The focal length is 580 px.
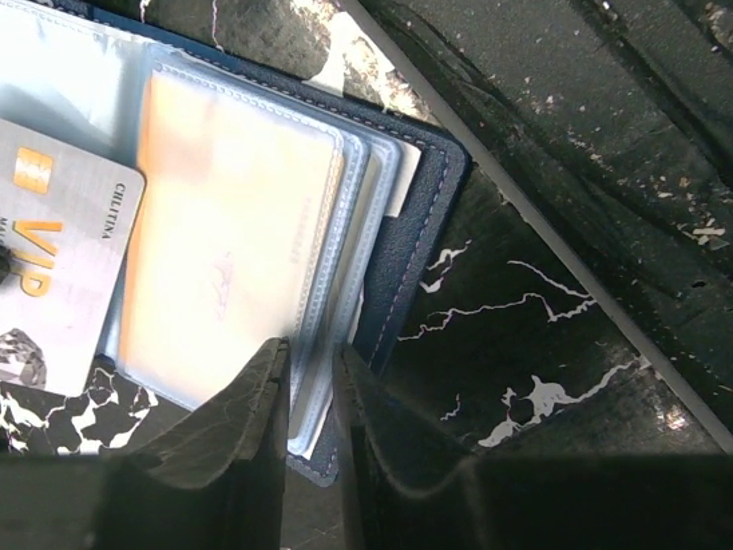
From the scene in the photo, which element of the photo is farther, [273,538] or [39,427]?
[39,427]

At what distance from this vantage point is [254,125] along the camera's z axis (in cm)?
12.9

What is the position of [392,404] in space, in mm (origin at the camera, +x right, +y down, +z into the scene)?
(4, 22, 100)

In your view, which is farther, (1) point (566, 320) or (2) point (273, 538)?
(1) point (566, 320)

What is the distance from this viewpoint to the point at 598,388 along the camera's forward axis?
135 mm

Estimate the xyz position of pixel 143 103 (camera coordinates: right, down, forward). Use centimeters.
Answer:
(-5.4, -4.1, 13.6)

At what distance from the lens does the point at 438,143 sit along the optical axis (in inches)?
5.07

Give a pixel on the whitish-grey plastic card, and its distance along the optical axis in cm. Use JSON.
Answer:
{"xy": [51, 240], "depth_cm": 15.0}

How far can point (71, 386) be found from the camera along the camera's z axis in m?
0.175

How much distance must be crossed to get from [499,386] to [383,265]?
0.041m

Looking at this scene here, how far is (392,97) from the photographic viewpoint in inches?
5.10

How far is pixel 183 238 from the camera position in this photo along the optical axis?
146mm

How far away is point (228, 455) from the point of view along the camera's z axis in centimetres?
7.5

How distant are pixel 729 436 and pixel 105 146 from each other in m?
0.163

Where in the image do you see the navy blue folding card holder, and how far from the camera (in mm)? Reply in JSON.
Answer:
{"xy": [420, 213], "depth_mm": 134}

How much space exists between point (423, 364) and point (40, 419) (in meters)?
0.154

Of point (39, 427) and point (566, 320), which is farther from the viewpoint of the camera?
point (39, 427)

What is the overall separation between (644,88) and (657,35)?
0.52 inches

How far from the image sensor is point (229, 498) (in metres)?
0.057
